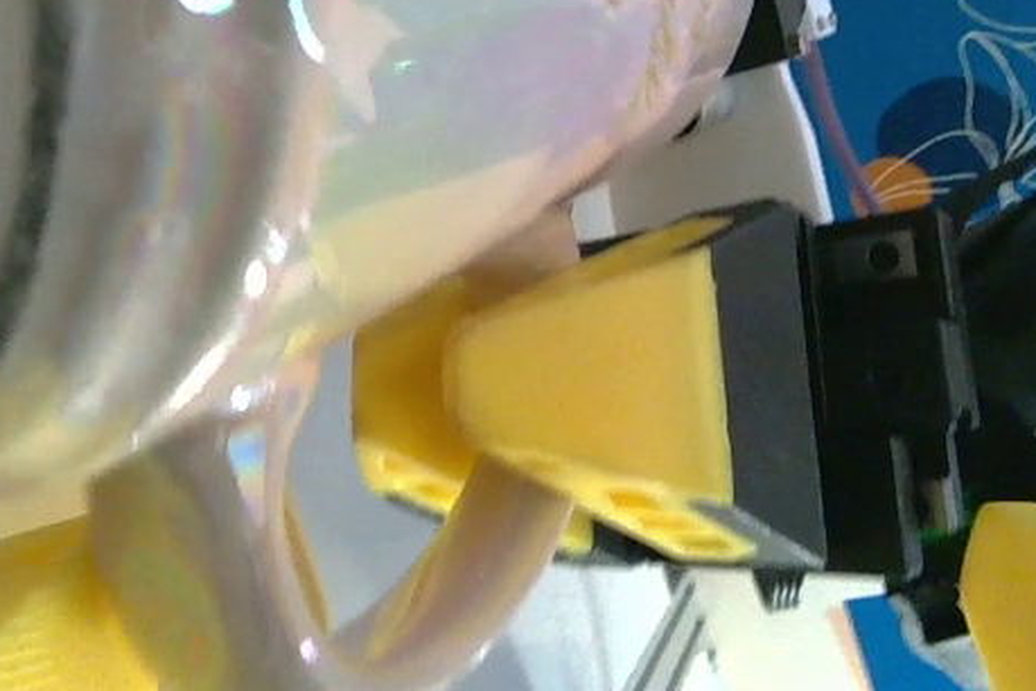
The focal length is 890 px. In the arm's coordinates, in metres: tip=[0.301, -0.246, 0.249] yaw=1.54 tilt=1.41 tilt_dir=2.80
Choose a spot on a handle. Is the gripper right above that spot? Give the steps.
Handle: at (265, 585)
Going straight down, the gripper lands at: (392, 591)
Error right in the image ≈ -0.028 m
Error up in the image ≈ -0.011 m
Image right, in the arm's axes = (cos(yaw), sin(yaw)) = (cos(1.54), sin(1.54)) = (0.031, 1.000)
Image up, in the arm's axes = (-sin(yaw), cos(yaw)) = (-1.000, 0.031)
Move = error right * image right + error up * image up = -0.028 * (0.031, 1.000) + (-0.011) * (-1.000, 0.031) = (0.010, -0.028) m
New position = tip + move = (0.301, -0.246) + (0.010, -0.028) = (0.311, -0.274) m
Distance to move = sqrt(0.010^2 + (-0.028)^2) = 0.030 m
Lined up (within 0.02 m)? 0.030 >= 0.02, so no
